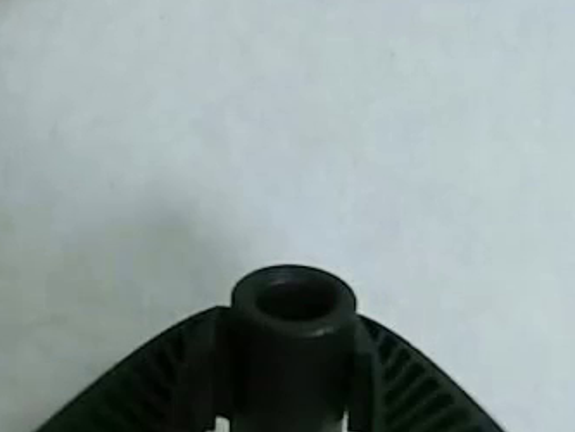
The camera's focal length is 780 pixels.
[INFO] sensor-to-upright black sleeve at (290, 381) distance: 119 millimeters.
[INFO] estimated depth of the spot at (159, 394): 108 millimeters.
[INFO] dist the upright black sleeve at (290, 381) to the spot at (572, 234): 87 millimeters.
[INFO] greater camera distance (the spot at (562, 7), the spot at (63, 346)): The spot at (562, 7).
